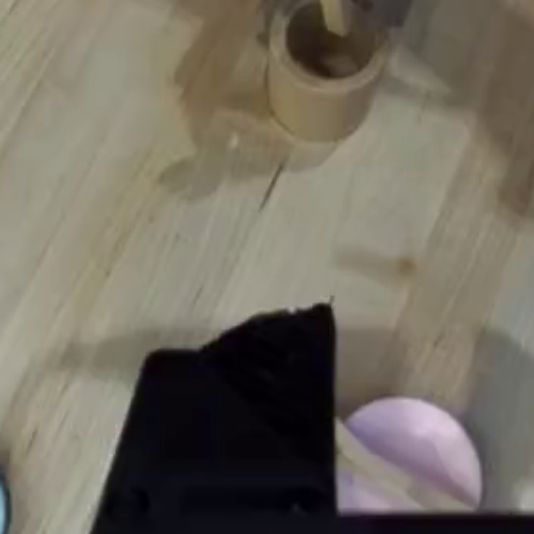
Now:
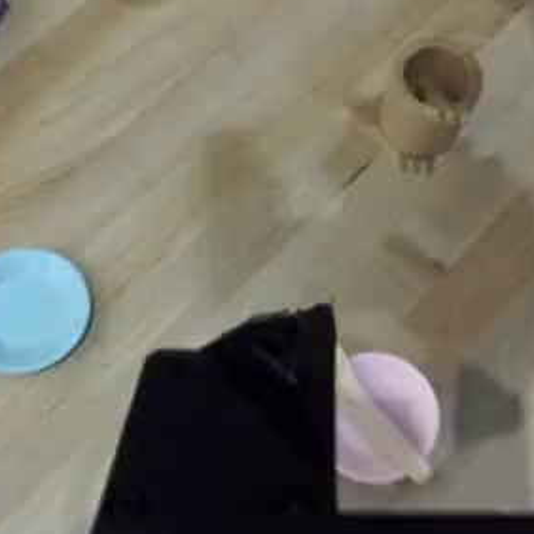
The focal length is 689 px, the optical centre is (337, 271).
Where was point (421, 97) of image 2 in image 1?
[317, 66]
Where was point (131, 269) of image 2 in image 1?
[35, 410]
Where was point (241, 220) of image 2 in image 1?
[150, 296]
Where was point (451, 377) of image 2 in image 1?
[466, 395]
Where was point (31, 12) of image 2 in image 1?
out of view
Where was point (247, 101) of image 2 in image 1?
[101, 141]
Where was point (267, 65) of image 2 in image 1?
[110, 86]
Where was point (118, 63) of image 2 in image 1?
out of view
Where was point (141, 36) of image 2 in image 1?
out of view
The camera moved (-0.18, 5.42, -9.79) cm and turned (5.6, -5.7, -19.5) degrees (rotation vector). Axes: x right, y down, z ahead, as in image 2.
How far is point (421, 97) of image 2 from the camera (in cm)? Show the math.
In image 1: (317, 66)
Lens distortion: small
With the camera's turn undone = (317, 66) rotated by (-5.6, 5.7, 19.5) degrees = (441, 152)
Disparity in y = 152 - 97 = 55 px
Pixels from centre = 152 - 271 = -119 px
Depth = (focal length * move down - pixels from centre * move ahead) / disparity = (689 * 5.42 - (-119) * (-9.79)) / 55 = (3734.38 - 1165.01) / 55 = 2569.37 / 55 = 46.7 cm
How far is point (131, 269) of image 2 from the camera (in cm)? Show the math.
In image 1: (35, 410)
Lens distortion: small
With the camera's turn undone = (35, 410) rotated by (-5.6, 5.7, 19.5) degrees = (69, 377)
Disparity in y = 377 - 269 = 108 px
Pixels from centre = 377 - 271 = 106 px
Depth = (focal length * move down - pixels from centre * move ahead) / disparity = (689 * 5.42 - 106 * (-9.79)) / 108 = (3734.38 - (-1037.74)) / 108 = 4772.12 / 108 = 44.2 cm
